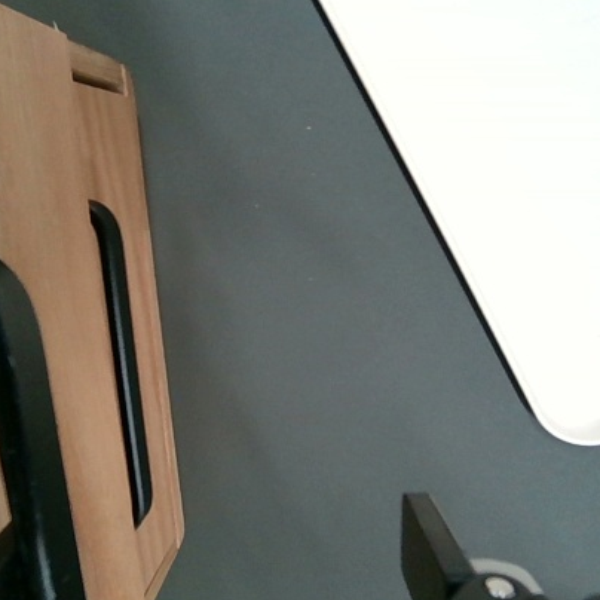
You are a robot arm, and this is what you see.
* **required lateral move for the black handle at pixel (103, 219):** left
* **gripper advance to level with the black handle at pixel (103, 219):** 110 mm
